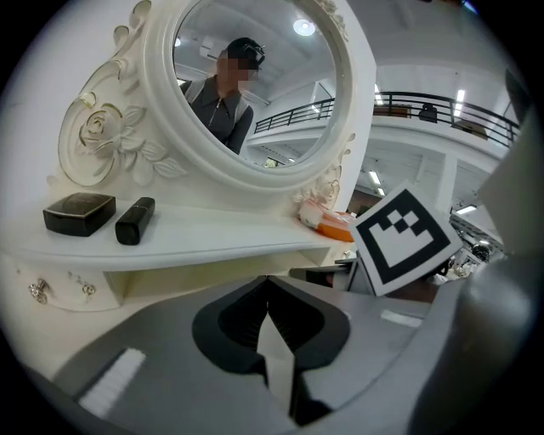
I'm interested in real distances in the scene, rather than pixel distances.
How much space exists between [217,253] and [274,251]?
7.7 centimetres

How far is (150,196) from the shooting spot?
151mm

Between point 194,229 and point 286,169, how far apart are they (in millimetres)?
215

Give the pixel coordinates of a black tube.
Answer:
[135, 220]

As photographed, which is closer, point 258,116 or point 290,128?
point 290,128

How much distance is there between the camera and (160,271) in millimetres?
153

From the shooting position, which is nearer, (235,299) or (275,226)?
(235,299)

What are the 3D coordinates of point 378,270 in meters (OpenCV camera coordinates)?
(0.076, 0.037, 0.068)

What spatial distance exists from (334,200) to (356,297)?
15.83 inches

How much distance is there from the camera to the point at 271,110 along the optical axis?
4.36 m

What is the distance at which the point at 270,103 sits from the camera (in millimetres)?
4359

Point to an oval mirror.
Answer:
(255, 128)

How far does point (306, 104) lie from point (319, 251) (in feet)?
15.86

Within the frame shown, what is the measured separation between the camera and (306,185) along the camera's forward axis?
31.8 cm

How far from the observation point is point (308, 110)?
10.860 feet

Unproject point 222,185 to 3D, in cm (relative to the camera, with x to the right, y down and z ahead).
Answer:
(-7.8, -5.2, 20.7)

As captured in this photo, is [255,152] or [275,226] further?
[255,152]

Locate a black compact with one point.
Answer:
[80, 211]

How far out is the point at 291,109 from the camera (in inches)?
144.56

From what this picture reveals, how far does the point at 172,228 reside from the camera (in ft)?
0.40
